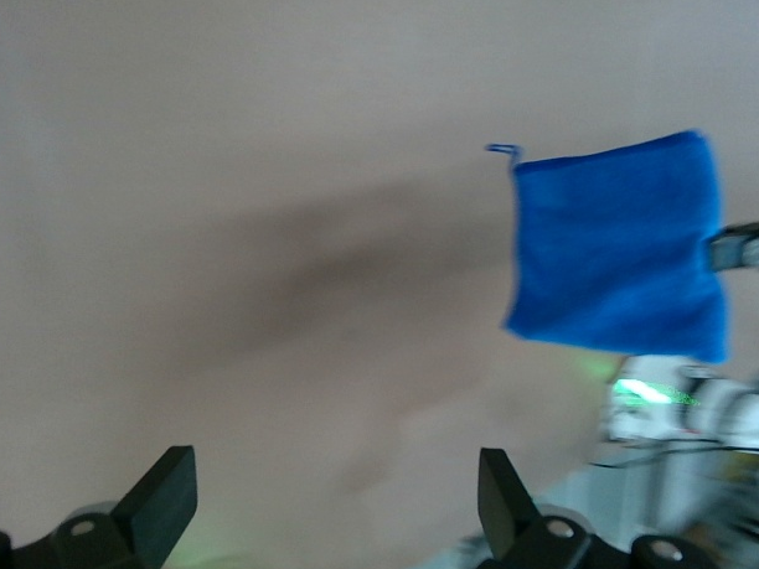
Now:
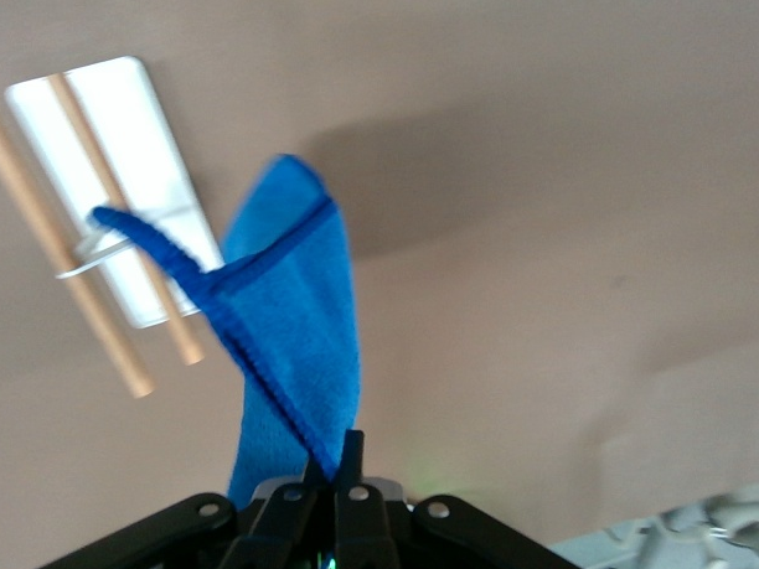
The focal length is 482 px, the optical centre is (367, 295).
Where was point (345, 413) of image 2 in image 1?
moved
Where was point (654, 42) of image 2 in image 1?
[343, 133]
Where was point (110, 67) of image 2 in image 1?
out of view
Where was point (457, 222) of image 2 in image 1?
[181, 274]
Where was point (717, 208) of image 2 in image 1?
[421, 270]
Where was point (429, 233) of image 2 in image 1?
[154, 284]
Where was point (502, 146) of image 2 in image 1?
[220, 207]
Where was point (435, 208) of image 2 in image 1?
[158, 260]
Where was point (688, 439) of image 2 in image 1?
[439, 479]
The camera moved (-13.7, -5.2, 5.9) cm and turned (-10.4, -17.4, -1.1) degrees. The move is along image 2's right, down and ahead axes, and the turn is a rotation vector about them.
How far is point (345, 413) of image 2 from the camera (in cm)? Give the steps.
Same point in image 1: it moved, so can't triangulate
Estimated depth ≈ 18.6 cm
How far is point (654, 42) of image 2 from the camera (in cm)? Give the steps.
Same point in image 1: (343, 133)
Lens distortion: small
With the camera's turn undone = (343, 133) rotated by (10.4, 17.4, 1.1) degrees = (501, 21)
Shift in x = 501 - 654 = -153 px
Pixels from centre = 501 - 367 = 134 px
Depth = (focal length * move right - pixels from centre * move ahead) / shift = (482 * (-13.7) - 134 * 5.9) / (-153) = (-6603.4 - 790.6) / (-153) = -7394 / (-153) = 48.3 cm
